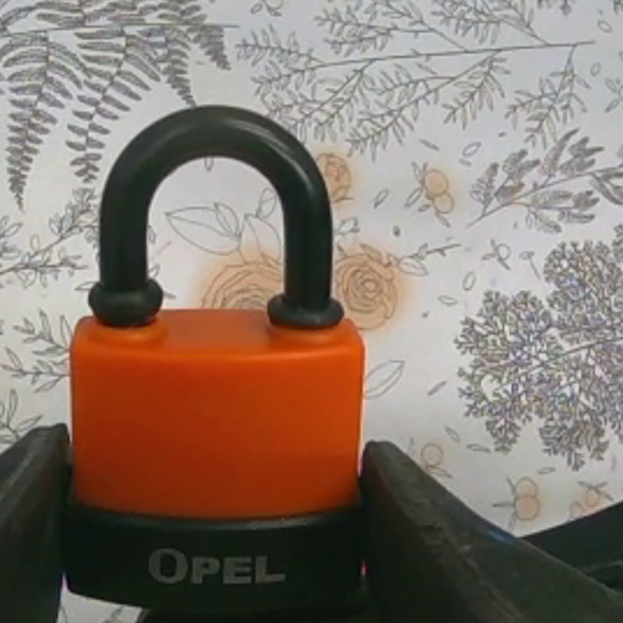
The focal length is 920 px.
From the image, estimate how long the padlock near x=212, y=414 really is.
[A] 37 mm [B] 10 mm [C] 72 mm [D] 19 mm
[C] 72 mm
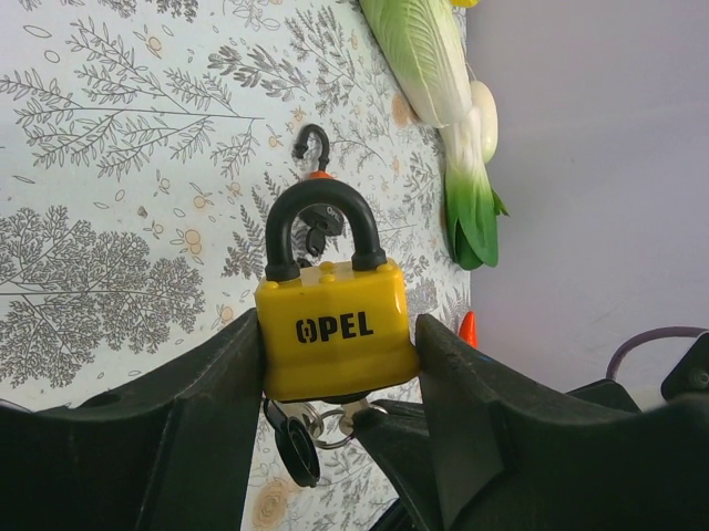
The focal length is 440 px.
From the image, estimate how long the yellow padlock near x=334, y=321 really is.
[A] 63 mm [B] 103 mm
[A] 63 mm
